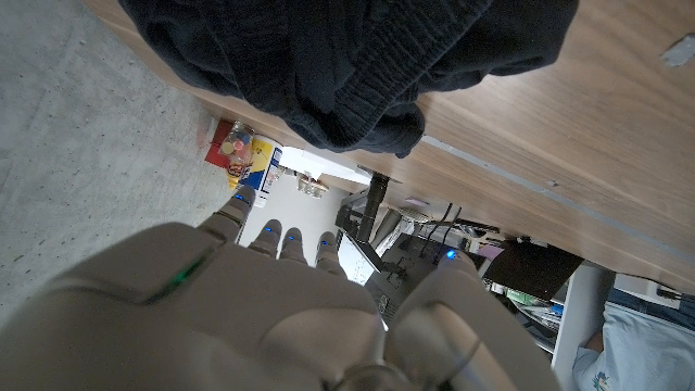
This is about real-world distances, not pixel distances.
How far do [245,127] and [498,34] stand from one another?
71.8 centimetres

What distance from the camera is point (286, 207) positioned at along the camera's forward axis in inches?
85.92

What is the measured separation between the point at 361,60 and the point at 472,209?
24.28 inches

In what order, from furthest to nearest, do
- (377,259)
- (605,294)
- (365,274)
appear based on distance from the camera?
(365,274) → (605,294) → (377,259)

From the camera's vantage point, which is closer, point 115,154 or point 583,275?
point 115,154

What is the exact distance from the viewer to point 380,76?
0.139m

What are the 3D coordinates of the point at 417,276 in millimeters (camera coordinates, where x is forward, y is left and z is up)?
(921, -286, -266)

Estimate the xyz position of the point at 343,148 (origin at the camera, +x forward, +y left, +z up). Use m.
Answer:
(0.172, -0.001, 0.035)

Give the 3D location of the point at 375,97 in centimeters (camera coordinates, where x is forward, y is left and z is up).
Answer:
(14.8, -2.0, 5.9)

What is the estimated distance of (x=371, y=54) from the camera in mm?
132

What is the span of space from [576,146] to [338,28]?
0.266 m

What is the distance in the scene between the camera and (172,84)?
501 millimetres

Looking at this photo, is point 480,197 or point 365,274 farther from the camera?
point 365,274

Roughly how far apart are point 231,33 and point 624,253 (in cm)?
83.0

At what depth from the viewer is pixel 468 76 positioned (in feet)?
0.525

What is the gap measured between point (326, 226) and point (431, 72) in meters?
2.100

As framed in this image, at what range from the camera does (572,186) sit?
0.322m

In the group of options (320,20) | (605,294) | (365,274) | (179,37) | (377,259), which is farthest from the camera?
(365,274)

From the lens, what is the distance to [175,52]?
0.506 feet

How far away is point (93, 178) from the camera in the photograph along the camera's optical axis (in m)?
0.406

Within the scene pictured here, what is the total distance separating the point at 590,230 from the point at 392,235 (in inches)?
46.65

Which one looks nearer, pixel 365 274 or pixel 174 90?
pixel 174 90

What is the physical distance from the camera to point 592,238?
517 millimetres
